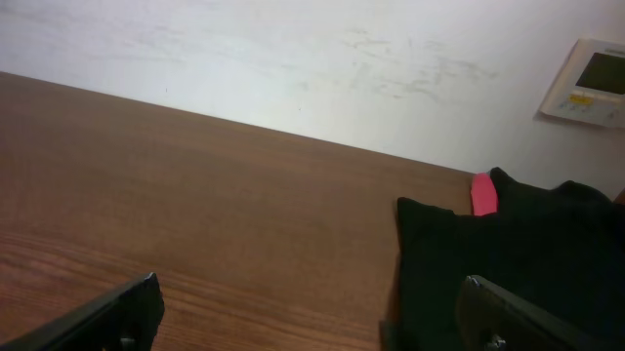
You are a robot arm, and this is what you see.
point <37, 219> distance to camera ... 32.4 cm
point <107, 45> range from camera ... 58.3 cm
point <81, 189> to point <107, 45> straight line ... 34.6 cm
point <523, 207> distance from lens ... 47.9 cm
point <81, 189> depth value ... 37.7 cm
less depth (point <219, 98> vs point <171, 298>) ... point <171, 298>
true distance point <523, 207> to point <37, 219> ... 62.7 cm
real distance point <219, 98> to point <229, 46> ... 10.1 cm
